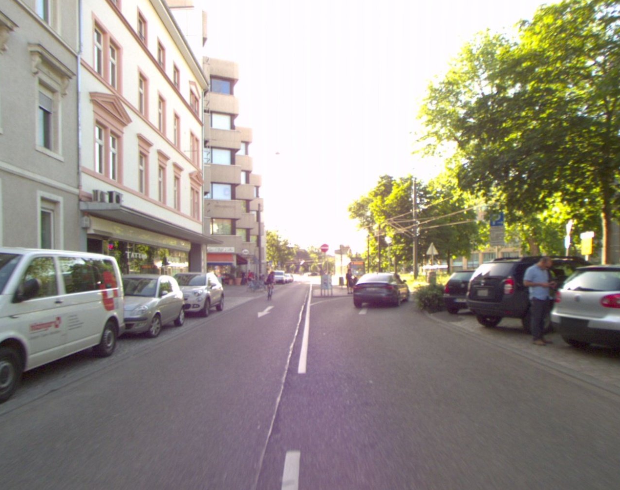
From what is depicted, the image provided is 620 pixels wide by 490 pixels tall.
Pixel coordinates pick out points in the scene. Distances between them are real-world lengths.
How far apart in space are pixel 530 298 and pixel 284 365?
15.7 ft

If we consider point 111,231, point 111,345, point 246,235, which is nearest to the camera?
point 111,345

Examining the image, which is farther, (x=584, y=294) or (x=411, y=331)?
(x=411, y=331)

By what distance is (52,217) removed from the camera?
1411cm

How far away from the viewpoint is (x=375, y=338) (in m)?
10.5

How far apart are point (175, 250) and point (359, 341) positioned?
59.4ft

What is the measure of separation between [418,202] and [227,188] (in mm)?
22523

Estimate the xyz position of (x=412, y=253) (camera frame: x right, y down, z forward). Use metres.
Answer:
(12.01, 1.12, 53.23)

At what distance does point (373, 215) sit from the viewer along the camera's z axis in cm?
6666

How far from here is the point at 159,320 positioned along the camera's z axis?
35.6 ft

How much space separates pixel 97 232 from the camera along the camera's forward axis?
16.3m

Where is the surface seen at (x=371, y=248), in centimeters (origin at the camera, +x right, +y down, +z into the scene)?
(966, 71, 7151)

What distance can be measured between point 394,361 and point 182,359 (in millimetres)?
4039

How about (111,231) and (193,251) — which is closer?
(111,231)

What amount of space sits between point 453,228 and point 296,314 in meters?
40.3

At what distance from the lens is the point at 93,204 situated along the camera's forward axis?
1580 centimetres

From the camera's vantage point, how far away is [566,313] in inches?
292

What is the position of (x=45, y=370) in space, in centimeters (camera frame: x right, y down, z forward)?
(-376, 178, 608)

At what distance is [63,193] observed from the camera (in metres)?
14.5

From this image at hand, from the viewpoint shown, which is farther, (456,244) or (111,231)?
(456,244)

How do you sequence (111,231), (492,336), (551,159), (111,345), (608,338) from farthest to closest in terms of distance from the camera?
(111,231) → (551,159) → (492,336) → (111,345) → (608,338)

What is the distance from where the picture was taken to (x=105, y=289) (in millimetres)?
8190

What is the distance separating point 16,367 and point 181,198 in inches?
909
